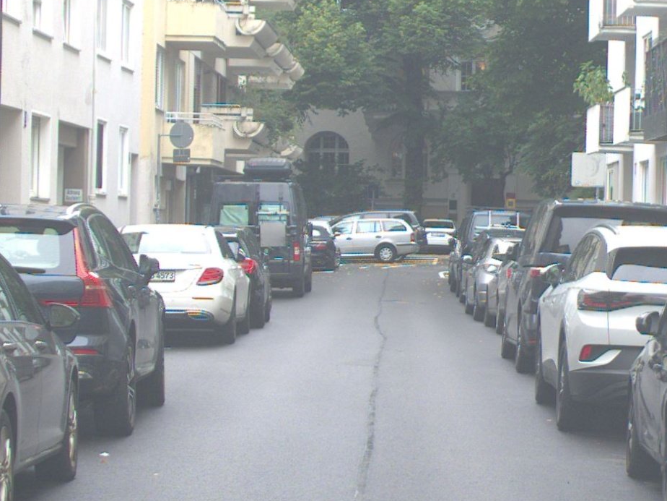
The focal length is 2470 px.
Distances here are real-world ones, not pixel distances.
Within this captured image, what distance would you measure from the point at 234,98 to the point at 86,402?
188ft

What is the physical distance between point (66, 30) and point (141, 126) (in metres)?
9.07

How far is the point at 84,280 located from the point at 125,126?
3434 centimetres

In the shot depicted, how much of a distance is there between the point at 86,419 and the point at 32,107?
26.5 metres

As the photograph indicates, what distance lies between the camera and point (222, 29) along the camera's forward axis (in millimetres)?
58927

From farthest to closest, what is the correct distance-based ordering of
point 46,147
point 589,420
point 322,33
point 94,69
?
point 322,33
point 94,69
point 46,147
point 589,420

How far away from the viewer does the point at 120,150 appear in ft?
160

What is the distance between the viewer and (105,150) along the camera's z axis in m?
48.3

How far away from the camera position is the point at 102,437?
14938 millimetres

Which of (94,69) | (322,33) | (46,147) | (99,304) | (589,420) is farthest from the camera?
(322,33)

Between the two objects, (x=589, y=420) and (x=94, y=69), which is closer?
(x=589, y=420)

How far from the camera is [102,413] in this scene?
693 inches

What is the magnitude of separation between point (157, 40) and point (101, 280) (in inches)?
1509

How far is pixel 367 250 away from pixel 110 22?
33077 mm

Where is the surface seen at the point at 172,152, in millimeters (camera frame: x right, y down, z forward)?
(-3659, -2214, 56671)

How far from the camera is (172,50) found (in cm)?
5659

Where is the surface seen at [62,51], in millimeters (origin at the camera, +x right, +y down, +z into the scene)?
(-4581, -3334, 42108)

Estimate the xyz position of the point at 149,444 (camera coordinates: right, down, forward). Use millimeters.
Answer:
(-1267, 1321, 17047)

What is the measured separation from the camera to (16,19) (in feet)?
124

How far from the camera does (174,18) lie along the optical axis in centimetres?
5658

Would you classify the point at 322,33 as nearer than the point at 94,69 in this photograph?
No

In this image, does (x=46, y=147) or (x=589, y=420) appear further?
(x=46, y=147)

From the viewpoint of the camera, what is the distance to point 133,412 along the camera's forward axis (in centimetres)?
1742
